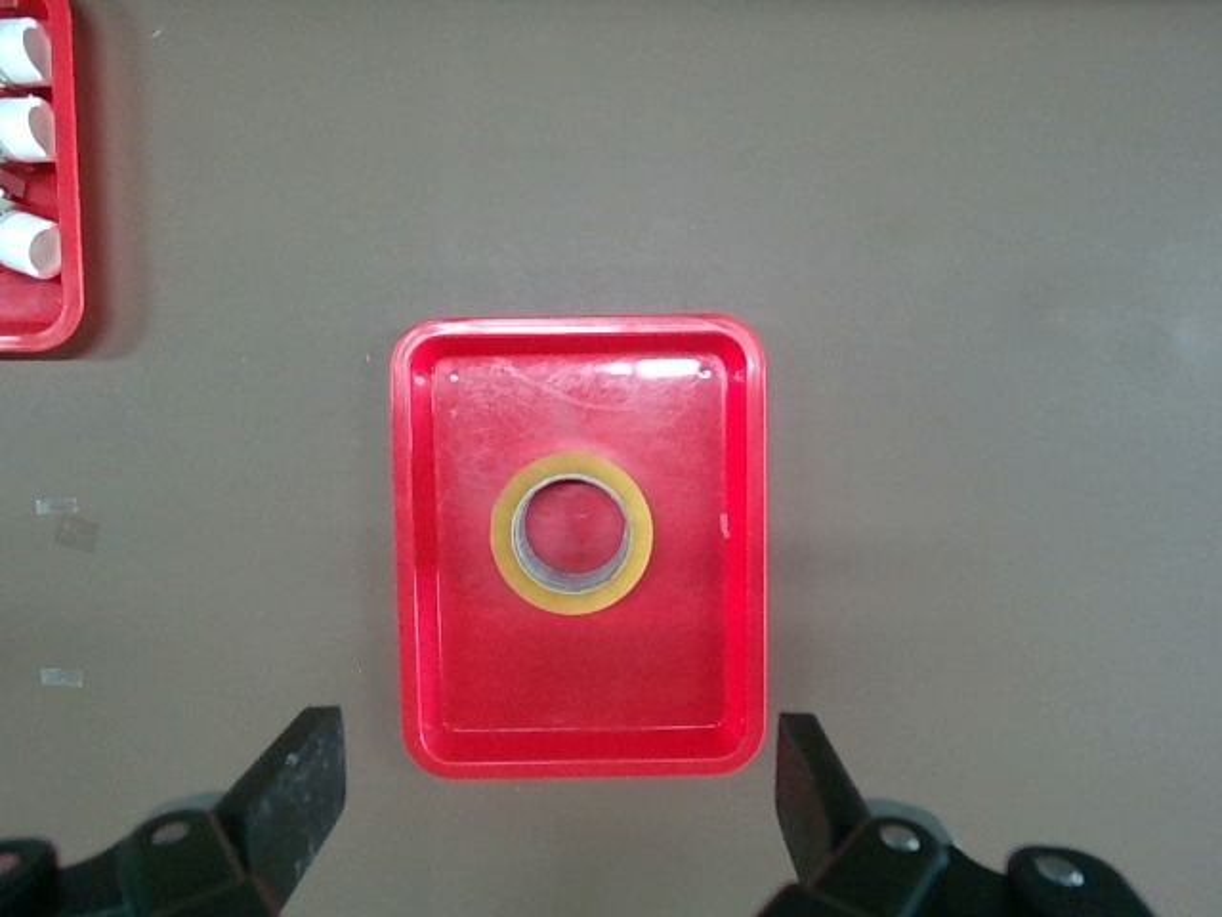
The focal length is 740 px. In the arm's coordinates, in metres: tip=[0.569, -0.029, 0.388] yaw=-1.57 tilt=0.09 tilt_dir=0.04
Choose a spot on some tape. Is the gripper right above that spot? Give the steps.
Tape: pixel (554, 591)
Going straight down, the gripper lands at: (599, 527)
Gap right in the picture ≈ -0.030 m
Gap up in the picture ≈ -0.038 m
Picture right, in the arm's axes = (cos(yaw), sin(yaw)) = (cos(-1.57), sin(-1.57)) = (0.001, -1.000)
Picture up, in the arm's axes = (-sin(yaw), cos(yaw)) = (1.000, 0.001)
Move = gap right × picture right + gap up × picture up = -0.030 × (0.001, -1.000) + (-0.038) × (1.000, 0.001) = (-0.038, 0.030) m
New position = tip + move = (0.569, -0.029) + (-0.038, 0.030) = (0.531, 0.001) m
Distance to move = √((-0.038)² + 0.030²) = 0.048 m
Lined up (within 0.02 m)? 0.048 ≥ 0.02, so no
